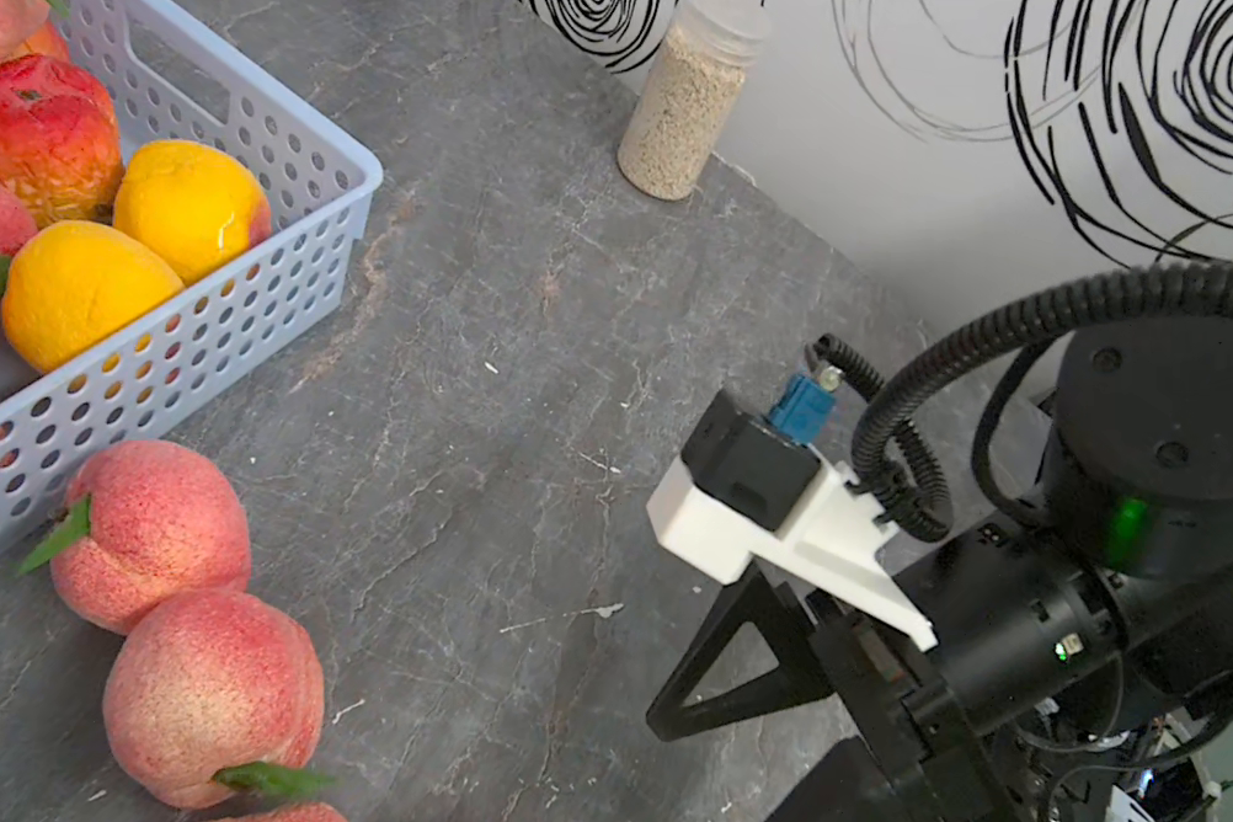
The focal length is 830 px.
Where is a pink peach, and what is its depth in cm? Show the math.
Pixel: (215, 687)
Opposite edges: (170, 601), (241, 763)
Span in the image = √((241 − 170)² + (763 − 601)²) = 177 px
True span ≈ 5.5 cm
Depth = focal length × true span / span in the image = 830 × 5.5 / 177 = 25.8 cm
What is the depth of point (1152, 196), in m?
0.596
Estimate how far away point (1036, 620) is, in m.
0.258
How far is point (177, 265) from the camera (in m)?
0.374
